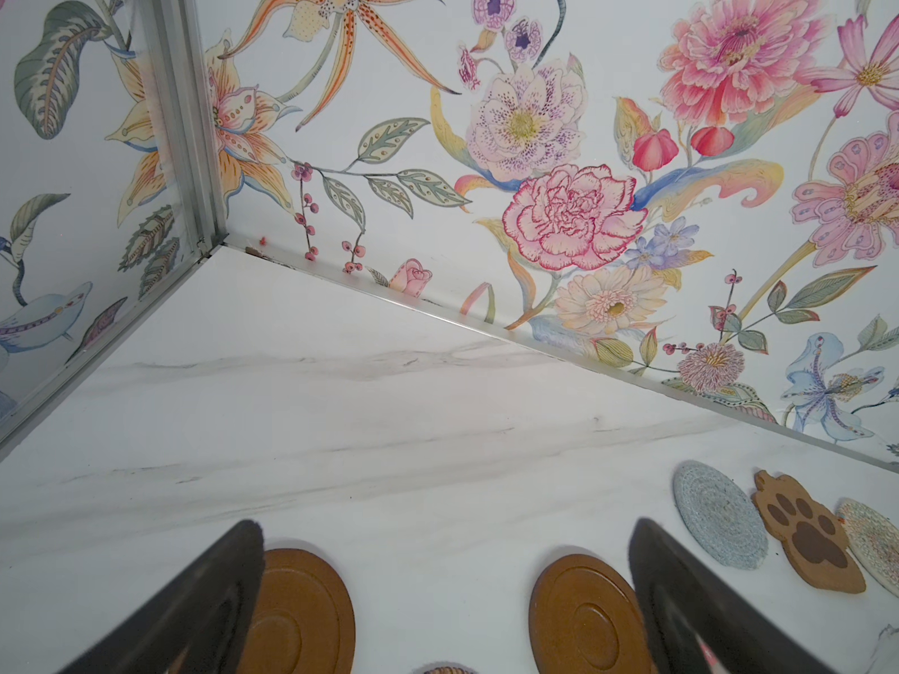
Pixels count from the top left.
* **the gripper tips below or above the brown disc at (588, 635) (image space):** Above.
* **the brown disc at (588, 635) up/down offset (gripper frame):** Down: 25 cm.
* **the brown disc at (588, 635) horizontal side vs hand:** Right.
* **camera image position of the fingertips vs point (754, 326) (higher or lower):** Lower.
